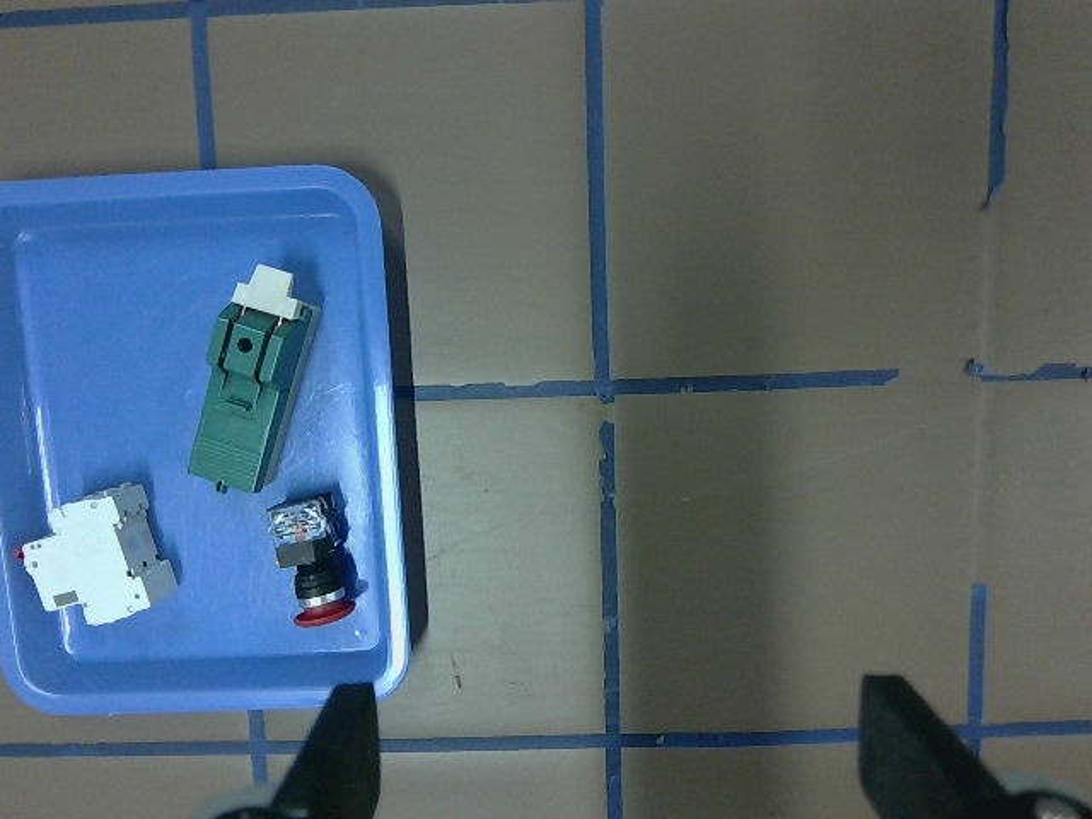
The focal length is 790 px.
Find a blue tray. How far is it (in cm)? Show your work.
Location: (120, 265)
Edges: (188, 172), (206, 709)
Span in pixels = √((206 − 188)² + (709 − 172)²) = 537 px
Physical span ≈ 33.7 cm
Depth = focal length × physical span / span in pixels = 790 × 33.7 / 537 = 49.6 cm
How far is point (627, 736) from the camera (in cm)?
53.0
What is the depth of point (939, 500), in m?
0.51
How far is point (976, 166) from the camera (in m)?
0.48
